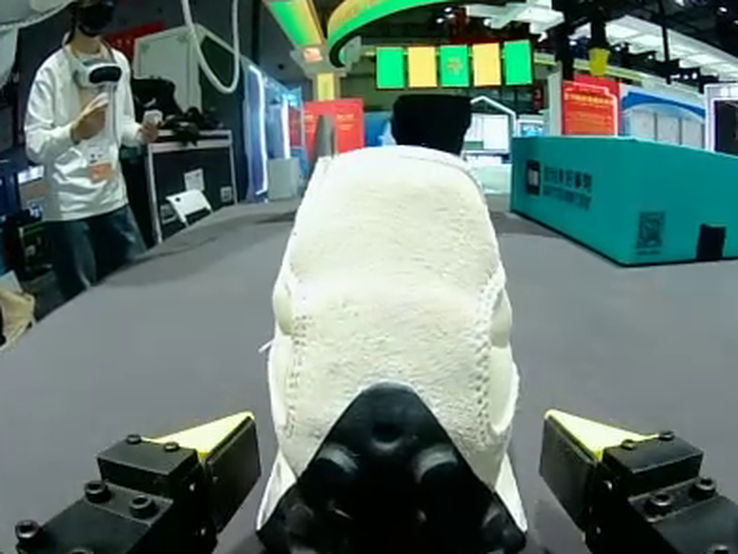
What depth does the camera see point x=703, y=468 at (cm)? Roughly 11.2 cm from the viewpoint.
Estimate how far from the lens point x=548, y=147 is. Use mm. I'd estimate 524 mm.
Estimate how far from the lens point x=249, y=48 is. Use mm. Approximately 5857 mm.
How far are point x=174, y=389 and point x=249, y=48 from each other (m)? About 7.192 m, straight-line.
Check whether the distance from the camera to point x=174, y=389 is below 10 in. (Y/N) Y.
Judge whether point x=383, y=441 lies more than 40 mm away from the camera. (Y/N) Y.
